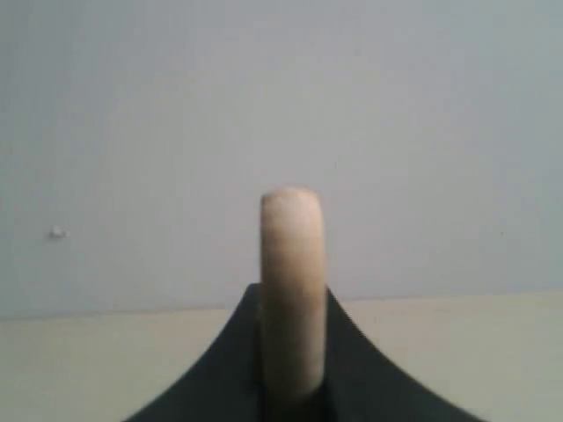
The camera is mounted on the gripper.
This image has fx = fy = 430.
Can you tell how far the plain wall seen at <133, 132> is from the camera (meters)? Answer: 0.51 meters.
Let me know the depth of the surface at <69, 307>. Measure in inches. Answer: 23 inches.
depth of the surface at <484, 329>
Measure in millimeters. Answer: 485 millimeters.
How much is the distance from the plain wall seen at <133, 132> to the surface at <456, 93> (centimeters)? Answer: 37 centimeters.
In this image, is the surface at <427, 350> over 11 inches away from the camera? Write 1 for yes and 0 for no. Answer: 1
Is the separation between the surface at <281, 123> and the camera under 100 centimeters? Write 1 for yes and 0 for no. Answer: 1
